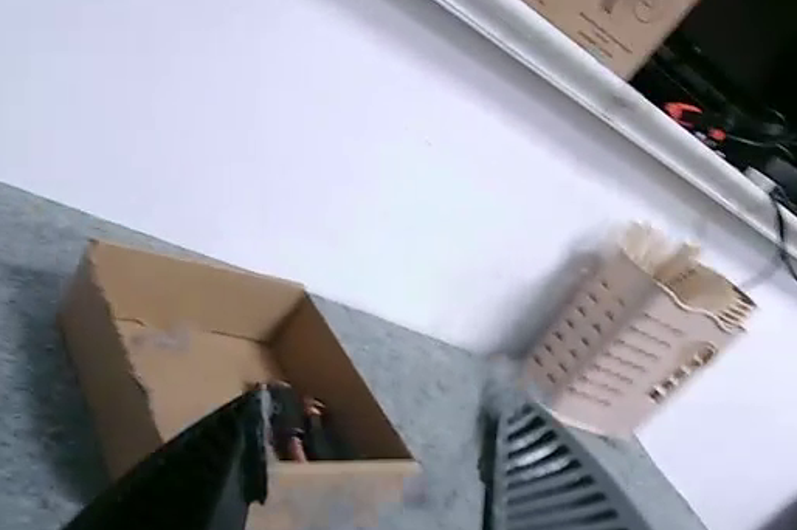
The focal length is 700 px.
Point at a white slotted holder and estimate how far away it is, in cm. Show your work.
Pixel: (636, 326)
Edge pixels: (575, 282), (682, 386)
Span in the image = sqrt((682 - 575)^2 + (386 - 282)^2) = 149 px
True span ≈ 14.8 cm
Distance = focal length * true span / span in the image = 700 * 14.8 / 149 = 69.5 cm
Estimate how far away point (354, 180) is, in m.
0.563
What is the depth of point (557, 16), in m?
0.527
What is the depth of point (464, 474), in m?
0.510
